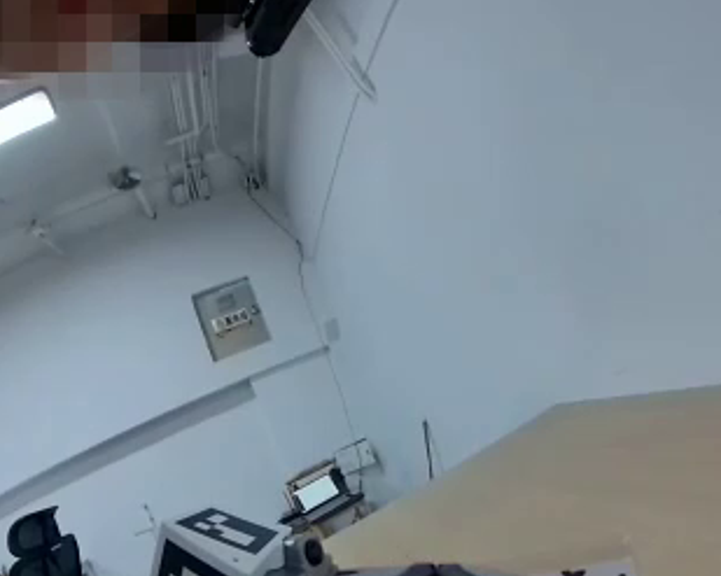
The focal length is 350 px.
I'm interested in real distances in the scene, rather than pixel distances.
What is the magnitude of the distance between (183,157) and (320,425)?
6.979 ft

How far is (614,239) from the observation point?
0.629m

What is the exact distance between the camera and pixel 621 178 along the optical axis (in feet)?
1.939

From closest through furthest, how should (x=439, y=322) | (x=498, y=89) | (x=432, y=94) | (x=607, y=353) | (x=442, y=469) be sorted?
1. (x=607, y=353)
2. (x=498, y=89)
3. (x=432, y=94)
4. (x=439, y=322)
5. (x=442, y=469)

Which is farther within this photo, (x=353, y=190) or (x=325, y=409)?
(x=325, y=409)

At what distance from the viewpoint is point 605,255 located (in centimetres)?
65.5

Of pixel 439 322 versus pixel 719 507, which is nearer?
pixel 719 507

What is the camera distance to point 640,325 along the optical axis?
595mm

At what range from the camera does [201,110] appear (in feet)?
7.283

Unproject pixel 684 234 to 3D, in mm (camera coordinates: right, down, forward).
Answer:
(556, -138, 489)

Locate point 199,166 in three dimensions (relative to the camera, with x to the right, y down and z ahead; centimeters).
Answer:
(-114.1, -89.2, 257.8)

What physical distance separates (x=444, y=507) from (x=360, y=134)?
4.662 ft

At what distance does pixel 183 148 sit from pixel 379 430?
2361 millimetres

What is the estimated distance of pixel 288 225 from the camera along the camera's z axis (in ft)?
9.498

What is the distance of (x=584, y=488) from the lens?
1.198ft

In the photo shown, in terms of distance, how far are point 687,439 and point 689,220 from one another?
38.7 cm

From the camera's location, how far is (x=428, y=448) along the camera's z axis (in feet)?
5.643

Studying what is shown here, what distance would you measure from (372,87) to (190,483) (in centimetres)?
261.0

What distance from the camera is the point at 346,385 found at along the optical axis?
2610mm

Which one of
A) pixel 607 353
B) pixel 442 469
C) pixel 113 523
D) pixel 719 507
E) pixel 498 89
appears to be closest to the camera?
pixel 719 507

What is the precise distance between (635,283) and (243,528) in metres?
0.769

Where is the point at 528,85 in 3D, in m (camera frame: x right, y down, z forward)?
(0.349, -0.481, 0.742)

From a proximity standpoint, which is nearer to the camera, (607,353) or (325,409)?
(607,353)
